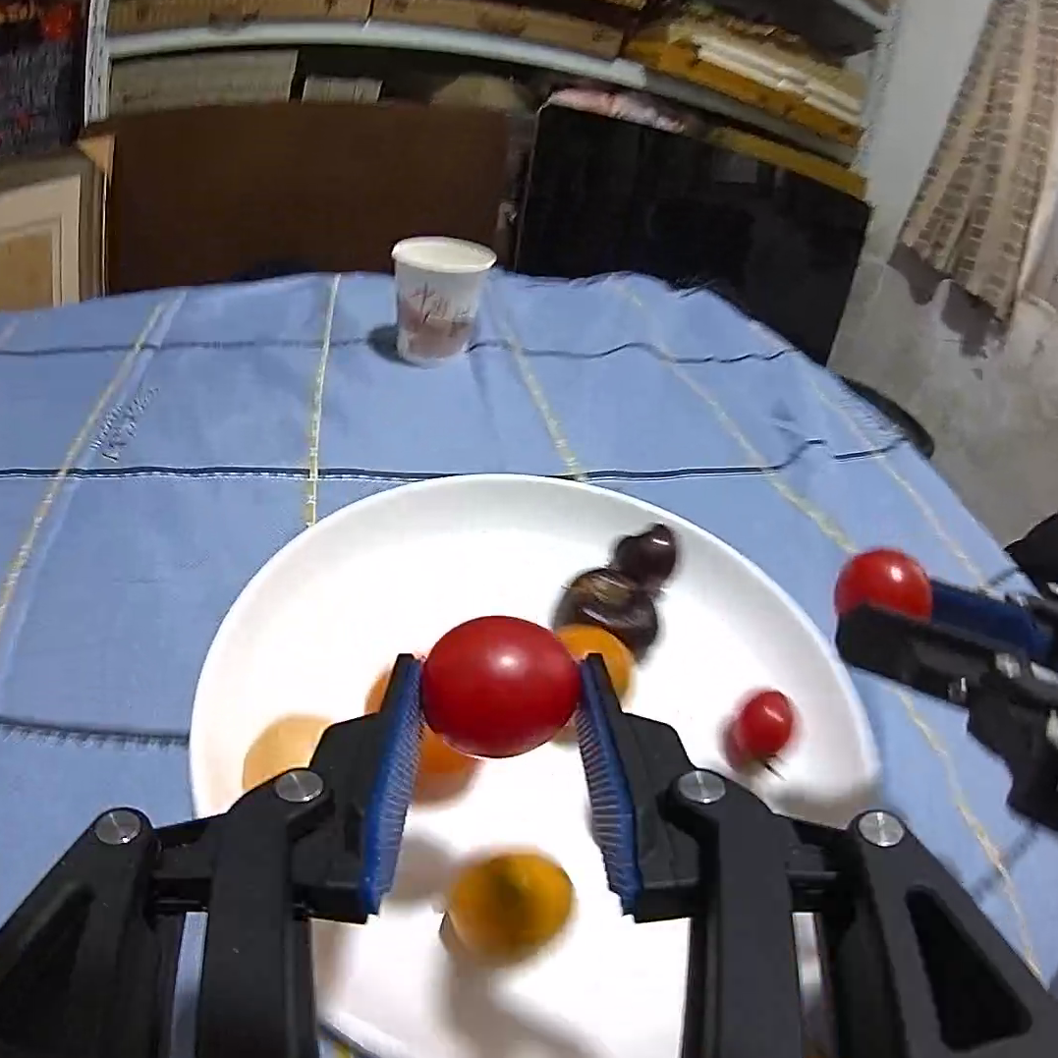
**Question:** If a robot cleared objects in order of distance from the camera, nearest first, would the red tomato at column 503, row 686 be cleared before the paper cup?
**Answer:** yes

**Question:** Looking from the bottom of the picture upward, is the paper cup seen earlier than the red tomato at column 503, row 686?
**Answer:** no

**Question:** Would the red tomato at column 503, row 686 need a longer hook than the paper cup to pull it in to the camera?
**Answer:** no

